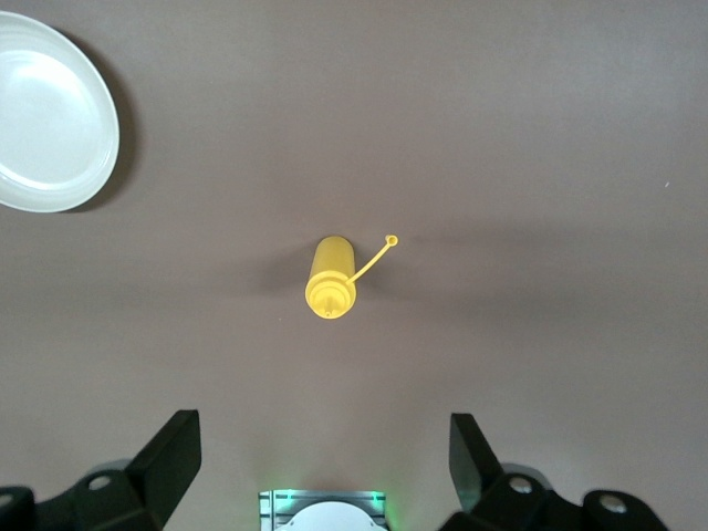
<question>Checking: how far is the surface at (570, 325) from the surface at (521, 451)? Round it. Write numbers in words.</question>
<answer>Twenty-two centimetres.</answer>
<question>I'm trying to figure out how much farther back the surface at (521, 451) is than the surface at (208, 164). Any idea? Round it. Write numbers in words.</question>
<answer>Fifteen centimetres.</answer>
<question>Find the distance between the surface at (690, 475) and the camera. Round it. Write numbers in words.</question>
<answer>Sixty-seven centimetres.</answer>
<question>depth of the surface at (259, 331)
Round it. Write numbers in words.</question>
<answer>Fifty-seven centimetres.</answer>
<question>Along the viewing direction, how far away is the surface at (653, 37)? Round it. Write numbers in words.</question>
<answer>Forty-seven centimetres.</answer>
